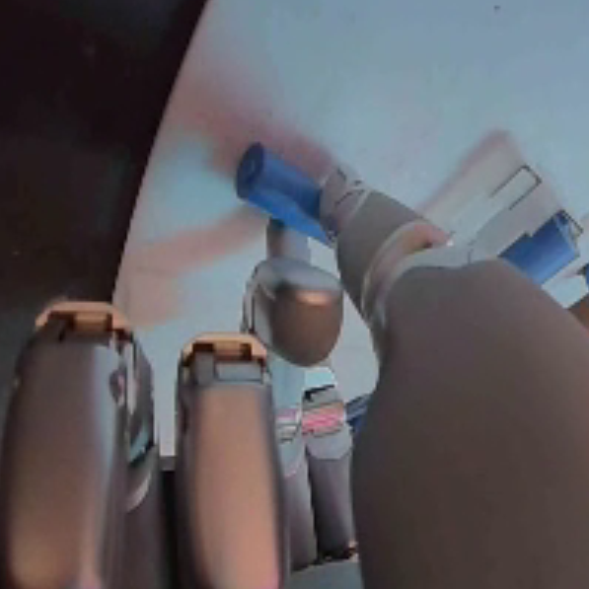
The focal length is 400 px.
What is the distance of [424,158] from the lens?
0.13 m

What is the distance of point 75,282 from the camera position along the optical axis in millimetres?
141

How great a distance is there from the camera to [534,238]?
6.04 inches

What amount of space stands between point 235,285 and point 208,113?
0.07 metres

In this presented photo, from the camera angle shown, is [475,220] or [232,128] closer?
[232,128]

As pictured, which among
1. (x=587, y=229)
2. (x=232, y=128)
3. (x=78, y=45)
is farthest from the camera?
(x=587, y=229)

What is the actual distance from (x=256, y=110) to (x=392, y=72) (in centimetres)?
3.9

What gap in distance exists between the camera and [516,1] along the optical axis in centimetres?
9.0

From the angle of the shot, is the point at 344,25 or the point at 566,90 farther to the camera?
the point at 566,90

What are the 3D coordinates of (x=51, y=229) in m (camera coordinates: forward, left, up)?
(0.121, 0.081, 0.018)

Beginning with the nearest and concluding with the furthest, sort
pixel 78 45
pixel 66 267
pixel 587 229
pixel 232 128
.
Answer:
pixel 78 45
pixel 232 128
pixel 66 267
pixel 587 229

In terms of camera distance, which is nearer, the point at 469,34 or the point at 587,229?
the point at 469,34

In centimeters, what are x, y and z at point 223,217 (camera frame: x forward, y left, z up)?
(13.4, 2.4, 2.1)

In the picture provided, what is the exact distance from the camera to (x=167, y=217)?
128mm

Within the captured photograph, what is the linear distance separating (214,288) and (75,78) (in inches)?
3.44

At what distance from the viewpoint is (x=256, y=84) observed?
0.10 meters

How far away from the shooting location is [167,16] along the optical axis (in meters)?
0.09

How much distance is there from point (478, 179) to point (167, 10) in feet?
0.39

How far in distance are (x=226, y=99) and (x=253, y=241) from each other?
0.05 metres

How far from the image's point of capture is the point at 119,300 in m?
0.15

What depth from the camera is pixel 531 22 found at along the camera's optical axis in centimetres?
9.5

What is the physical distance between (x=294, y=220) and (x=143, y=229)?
5.0 centimetres

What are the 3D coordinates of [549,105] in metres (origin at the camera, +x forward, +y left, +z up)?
(0.121, -0.092, 0.059)
